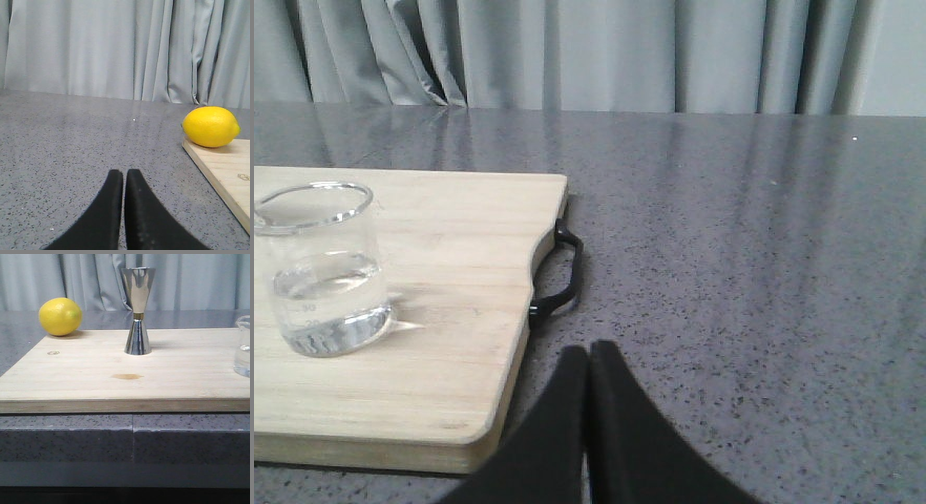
- the board at <469, 315> left-right offset: left: 2 inches
- fingertips to the board at <469, 315> along approach axis: 5 inches
